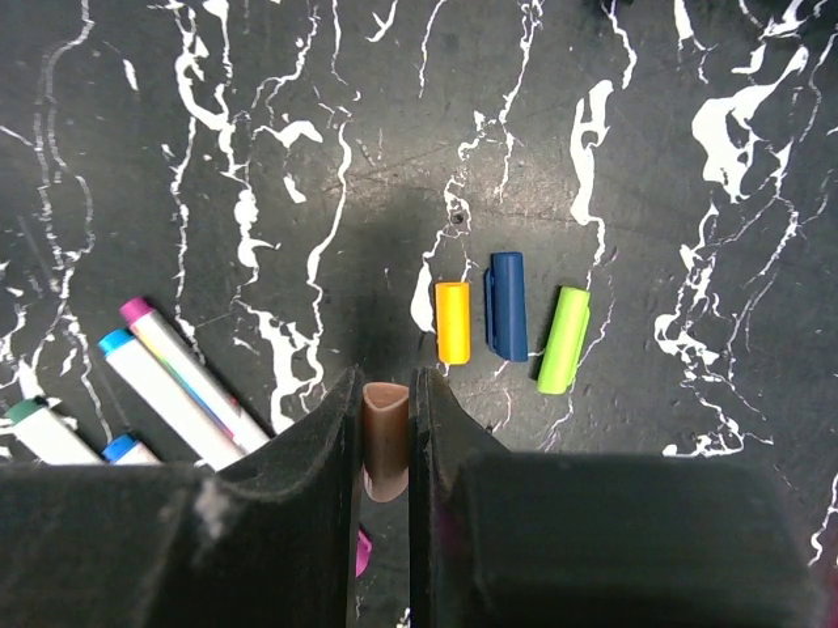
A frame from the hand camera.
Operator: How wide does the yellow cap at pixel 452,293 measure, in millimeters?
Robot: 12 millimeters
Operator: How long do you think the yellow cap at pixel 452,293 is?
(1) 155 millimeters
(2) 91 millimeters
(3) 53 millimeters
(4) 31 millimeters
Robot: (4)
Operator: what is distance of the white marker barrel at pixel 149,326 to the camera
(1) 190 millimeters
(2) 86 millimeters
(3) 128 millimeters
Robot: (1)
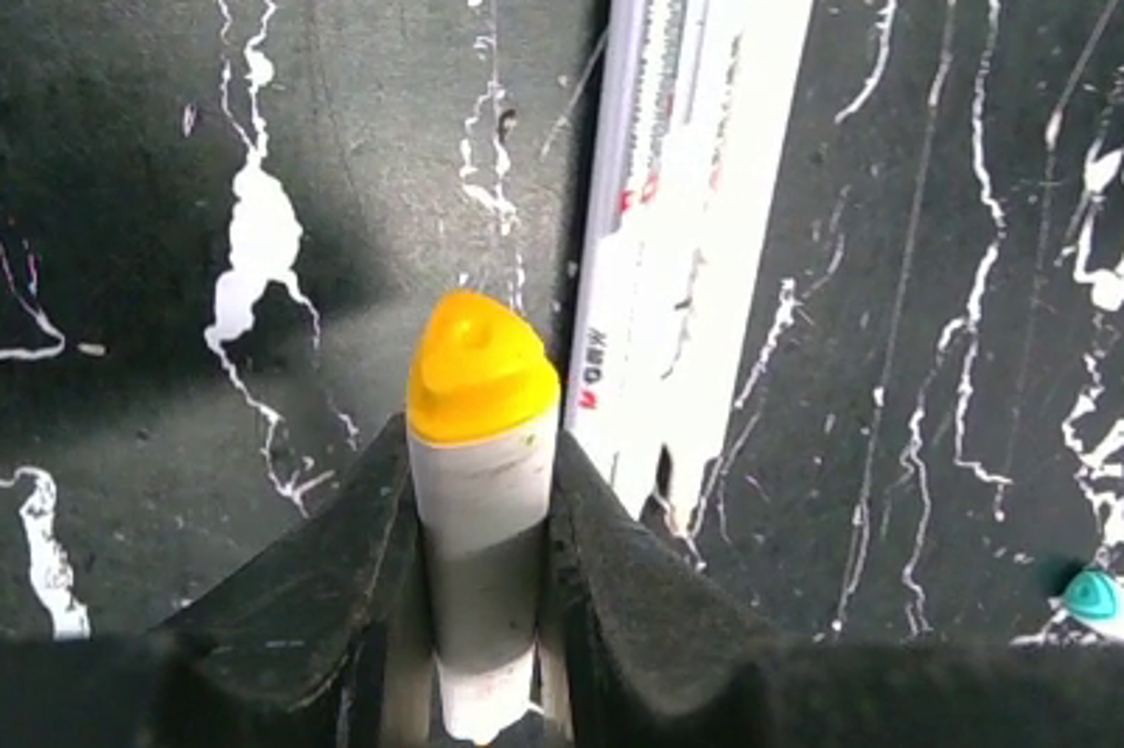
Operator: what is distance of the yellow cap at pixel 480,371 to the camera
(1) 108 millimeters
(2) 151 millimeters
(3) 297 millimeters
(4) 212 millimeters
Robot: (1)
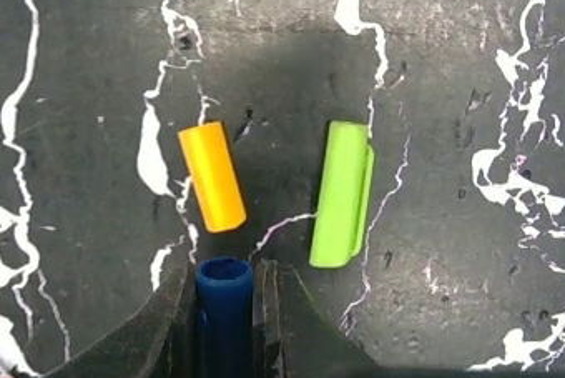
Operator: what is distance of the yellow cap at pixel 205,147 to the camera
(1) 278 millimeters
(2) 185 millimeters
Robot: (2)
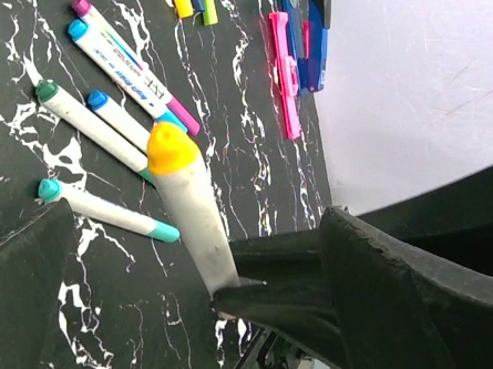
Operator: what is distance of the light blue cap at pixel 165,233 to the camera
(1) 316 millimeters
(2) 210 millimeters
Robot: (1)
